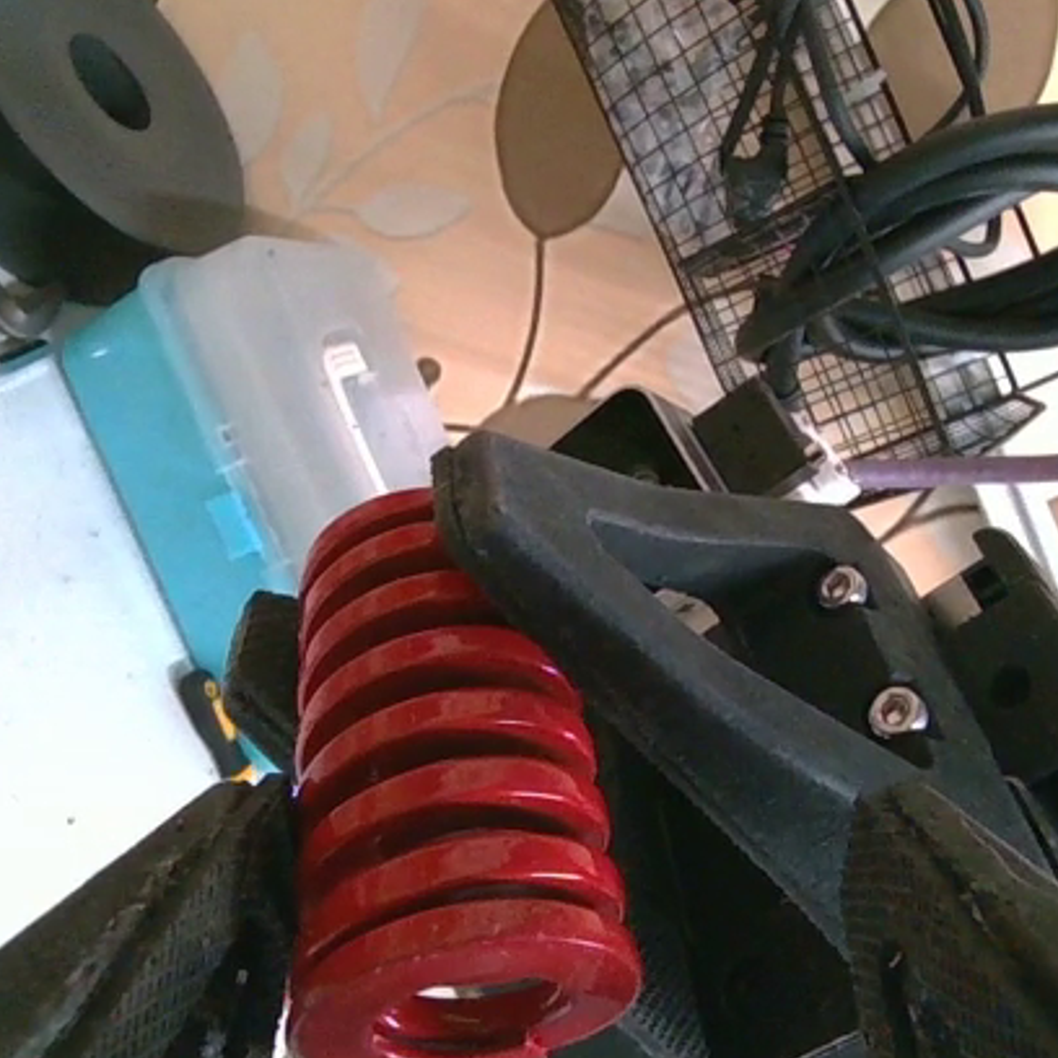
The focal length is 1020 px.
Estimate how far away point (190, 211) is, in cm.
54.4
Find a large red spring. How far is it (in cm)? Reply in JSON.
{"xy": [468, 947], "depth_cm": 7.6}
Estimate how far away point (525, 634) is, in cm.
9.8
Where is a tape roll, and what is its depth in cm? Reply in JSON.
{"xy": [47, 105], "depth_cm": 47.1}
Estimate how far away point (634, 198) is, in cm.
56.1
